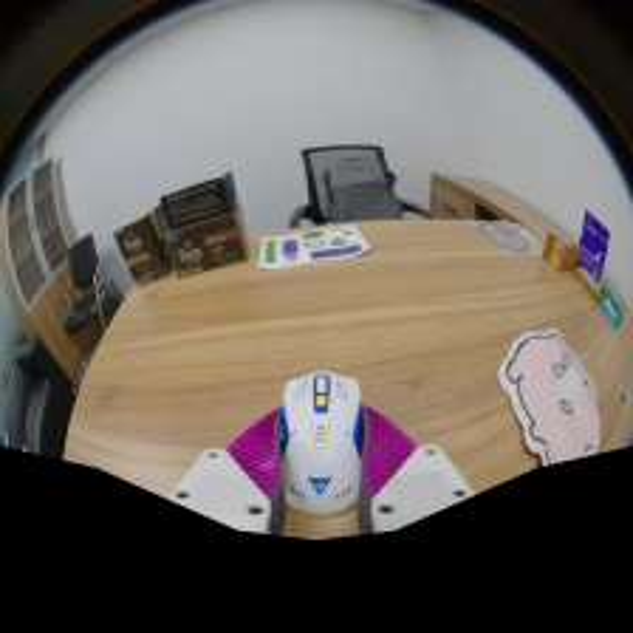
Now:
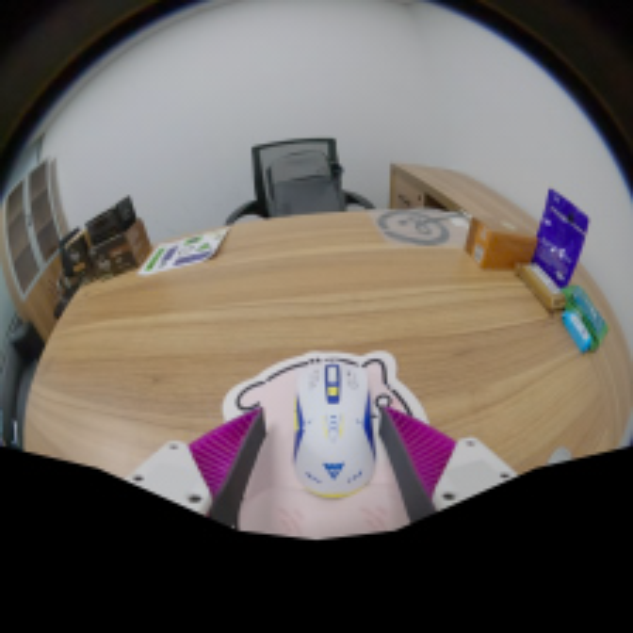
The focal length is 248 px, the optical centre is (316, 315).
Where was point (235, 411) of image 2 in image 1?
[510, 385]
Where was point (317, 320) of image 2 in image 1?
[508, 310]
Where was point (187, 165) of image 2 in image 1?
[220, 167]
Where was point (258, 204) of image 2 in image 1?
[312, 209]
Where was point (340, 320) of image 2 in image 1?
[520, 309]
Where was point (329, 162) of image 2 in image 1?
[383, 169]
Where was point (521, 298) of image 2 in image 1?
[578, 292]
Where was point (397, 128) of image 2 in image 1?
[427, 139]
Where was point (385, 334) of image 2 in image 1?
[544, 317]
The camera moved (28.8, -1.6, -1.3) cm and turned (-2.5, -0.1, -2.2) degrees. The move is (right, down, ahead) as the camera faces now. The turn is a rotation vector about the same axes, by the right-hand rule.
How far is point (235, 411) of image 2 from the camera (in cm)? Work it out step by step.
Match in image 1: (510, 385)
Lens distortion: too large to triangulate
Estimated depth ≈ 21.6 cm
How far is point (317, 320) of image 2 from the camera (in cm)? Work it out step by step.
Match in image 1: (508, 310)
Lens distortion: too large to triangulate
Estimated depth ≈ 30.0 cm
